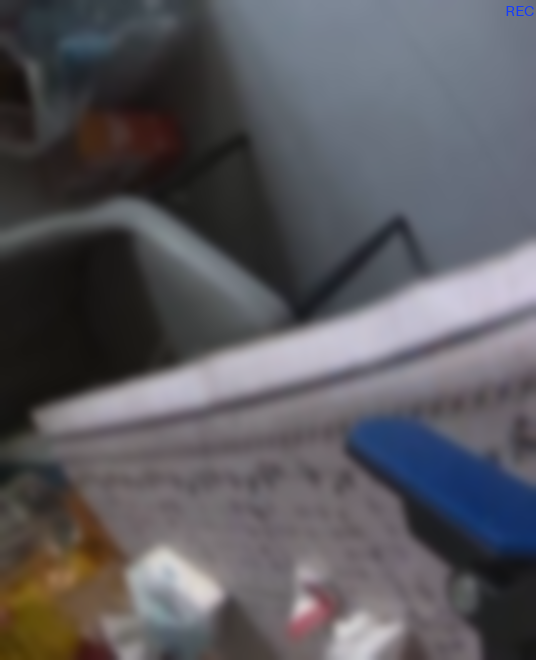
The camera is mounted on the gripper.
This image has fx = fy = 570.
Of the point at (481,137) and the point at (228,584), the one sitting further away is the point at (481,137).
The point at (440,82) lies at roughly 85.3 centimeters from the camera.
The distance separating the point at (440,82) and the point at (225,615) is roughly 83.0 centimeters.
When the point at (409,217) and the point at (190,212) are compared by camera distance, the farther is the point at (190,212).
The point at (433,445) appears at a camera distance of 11.0 centimeters.
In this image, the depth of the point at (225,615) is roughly 54.1 centimeters.
